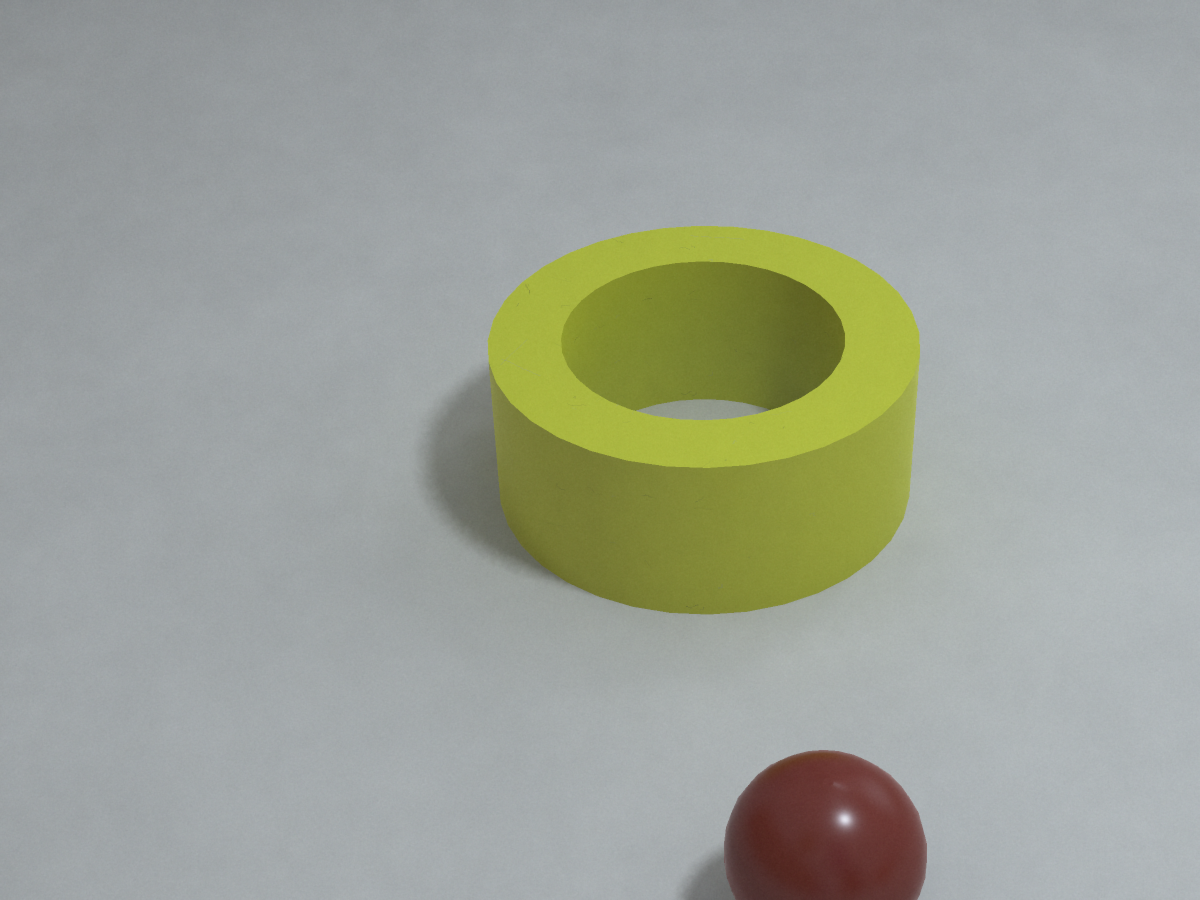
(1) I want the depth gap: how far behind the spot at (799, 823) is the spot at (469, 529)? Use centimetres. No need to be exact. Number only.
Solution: 14
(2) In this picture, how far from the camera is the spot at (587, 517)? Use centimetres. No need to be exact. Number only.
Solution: 50
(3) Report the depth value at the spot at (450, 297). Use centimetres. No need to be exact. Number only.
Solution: 64
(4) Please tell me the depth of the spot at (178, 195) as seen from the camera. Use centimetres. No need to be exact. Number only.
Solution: 70
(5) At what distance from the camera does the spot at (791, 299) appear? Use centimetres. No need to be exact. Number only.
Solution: 55
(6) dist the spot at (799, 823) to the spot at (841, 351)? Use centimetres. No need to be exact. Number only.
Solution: 17
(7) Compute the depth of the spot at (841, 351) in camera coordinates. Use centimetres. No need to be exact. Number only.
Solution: 53
